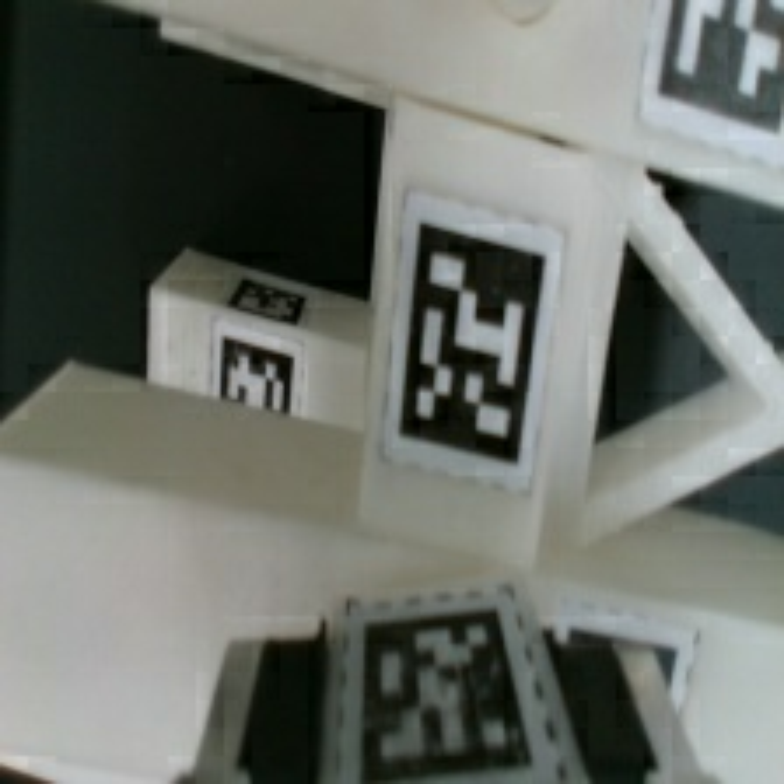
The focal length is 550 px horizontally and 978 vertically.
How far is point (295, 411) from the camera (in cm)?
15.9
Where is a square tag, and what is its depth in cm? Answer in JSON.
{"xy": [477, 288], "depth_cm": 8.5}
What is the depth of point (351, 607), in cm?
8.6
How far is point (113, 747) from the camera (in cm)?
9.2
